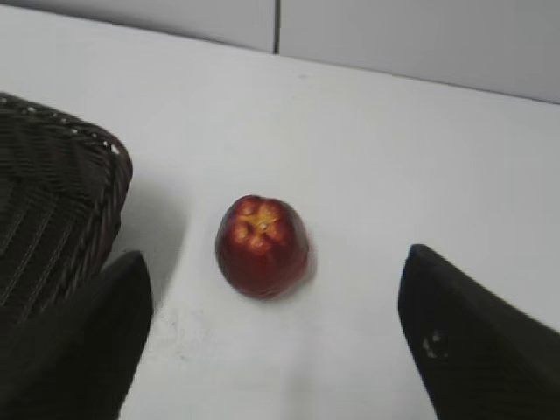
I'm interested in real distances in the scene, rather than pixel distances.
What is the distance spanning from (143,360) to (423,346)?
254 mm

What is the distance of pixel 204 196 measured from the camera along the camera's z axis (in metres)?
0.348

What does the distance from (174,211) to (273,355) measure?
0.439 ft

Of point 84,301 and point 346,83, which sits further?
point 346,83

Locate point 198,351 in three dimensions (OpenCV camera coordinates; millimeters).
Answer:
(-60, 113, 311)

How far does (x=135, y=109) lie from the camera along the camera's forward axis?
37.1cm

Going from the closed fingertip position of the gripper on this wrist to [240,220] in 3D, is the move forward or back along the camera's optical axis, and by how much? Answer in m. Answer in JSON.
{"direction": "forward", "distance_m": 0.163}

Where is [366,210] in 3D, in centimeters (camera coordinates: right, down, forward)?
(6.9, 1.3, 34.9)

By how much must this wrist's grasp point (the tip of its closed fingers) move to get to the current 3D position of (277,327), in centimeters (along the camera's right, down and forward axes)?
(-0.2, 7.3, 19.7)

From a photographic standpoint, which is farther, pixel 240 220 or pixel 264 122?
pixel 264 122

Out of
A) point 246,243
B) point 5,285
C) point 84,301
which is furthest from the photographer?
point 5,285

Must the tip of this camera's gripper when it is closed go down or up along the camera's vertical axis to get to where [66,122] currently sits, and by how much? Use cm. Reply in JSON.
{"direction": "up", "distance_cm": 7.1}

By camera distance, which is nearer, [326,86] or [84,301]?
[84,301]

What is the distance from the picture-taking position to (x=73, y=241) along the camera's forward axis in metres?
0.329

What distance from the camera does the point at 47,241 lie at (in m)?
0.327

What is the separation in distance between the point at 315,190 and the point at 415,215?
0.273 feet

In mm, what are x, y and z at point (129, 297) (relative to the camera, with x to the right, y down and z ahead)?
(-37, 25, 103)

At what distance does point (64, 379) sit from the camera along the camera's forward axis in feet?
0.242

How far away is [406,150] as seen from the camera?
0.368 meters

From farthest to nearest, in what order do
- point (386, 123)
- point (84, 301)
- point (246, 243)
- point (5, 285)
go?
1. point (386, 123)
2. point (5, 285)
3. point (246, 243)
4. point (84, 301)

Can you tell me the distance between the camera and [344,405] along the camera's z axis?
0.304 metres

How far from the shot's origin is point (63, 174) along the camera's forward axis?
0.317 metres

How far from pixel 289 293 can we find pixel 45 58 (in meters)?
0.297

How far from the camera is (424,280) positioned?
0.346 feet

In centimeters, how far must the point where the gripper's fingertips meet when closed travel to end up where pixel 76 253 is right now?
15.9

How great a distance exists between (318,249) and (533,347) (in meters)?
0.264

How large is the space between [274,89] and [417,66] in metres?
0.137
